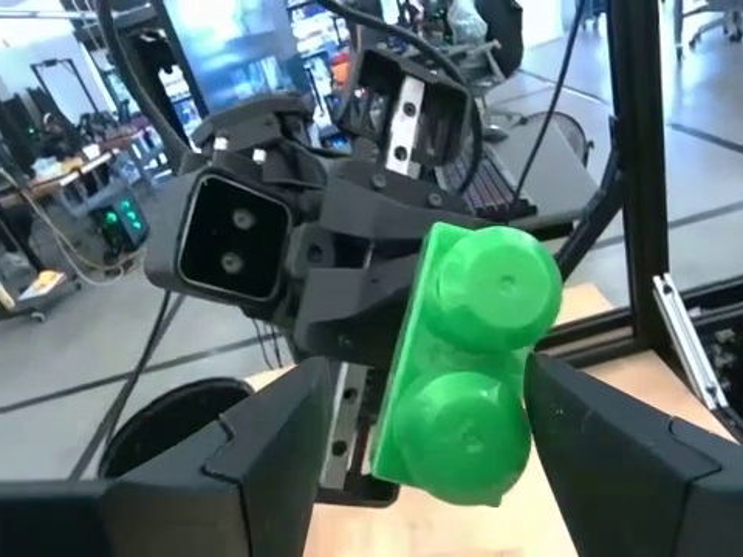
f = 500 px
Q: State the lateral offset of the green two-stud brick with respect to the gripper tips. (Unit: cm)
A: 0.9 centimeters right
